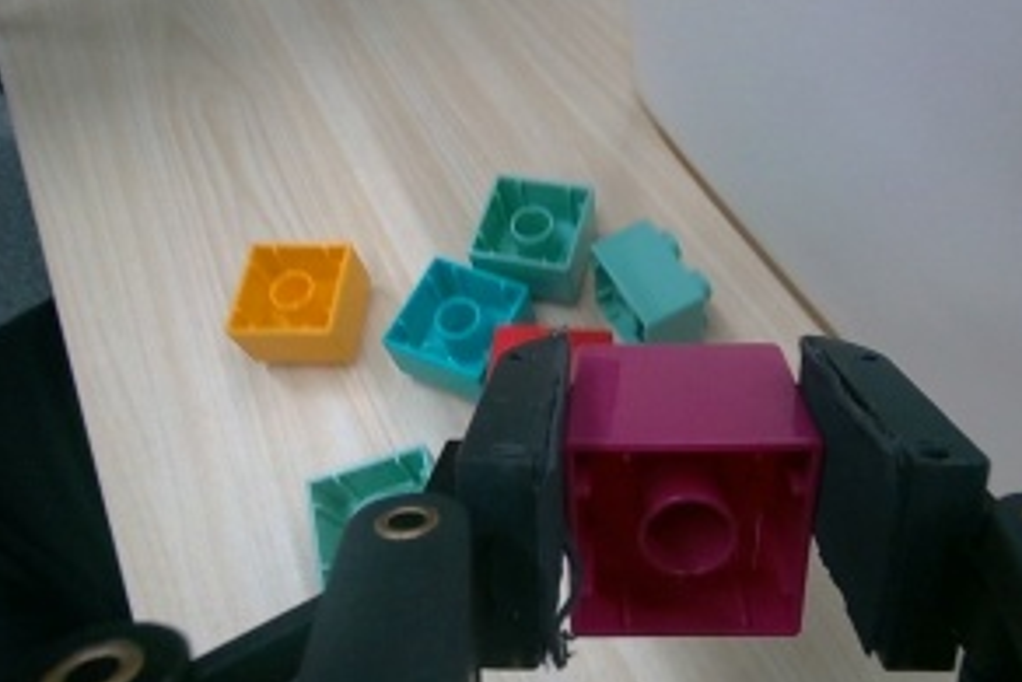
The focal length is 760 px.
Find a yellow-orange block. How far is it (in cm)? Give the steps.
Pixel: (295, 320)
Edge pixels: (236, 304), (365, 304)
Span in pixels = 365 - 236 = 129 px
Actual span ≈ 3.7 cm
Distance from the camera = focal length * actual span / span in pixels = 760 * 3.7 / 129 = 21.8 cm
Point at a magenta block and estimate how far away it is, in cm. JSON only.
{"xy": [694, 442], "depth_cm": 8.7}
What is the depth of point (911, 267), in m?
0.17
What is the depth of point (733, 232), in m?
0.25
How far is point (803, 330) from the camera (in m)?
0.23
